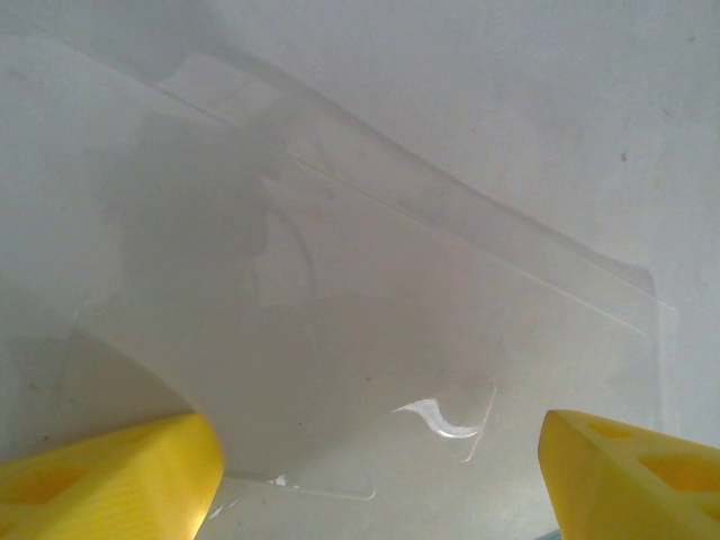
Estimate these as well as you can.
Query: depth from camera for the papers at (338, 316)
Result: 92 millimeters
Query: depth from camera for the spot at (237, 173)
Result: 82 millimeters
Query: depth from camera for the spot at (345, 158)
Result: 88 millimeters
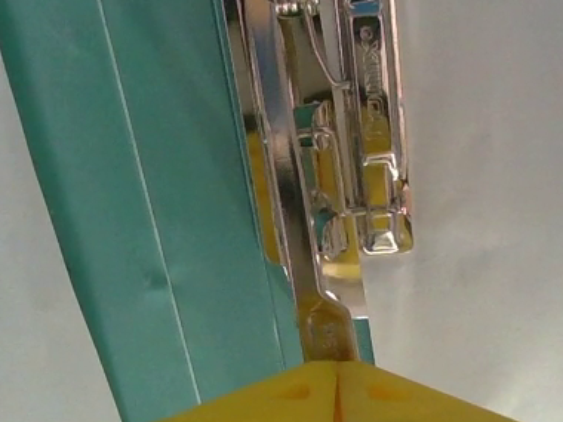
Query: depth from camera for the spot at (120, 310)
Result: 125 millimeters
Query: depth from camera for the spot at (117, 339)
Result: 128 millimeters
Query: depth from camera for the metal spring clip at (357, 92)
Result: 102 millimeters
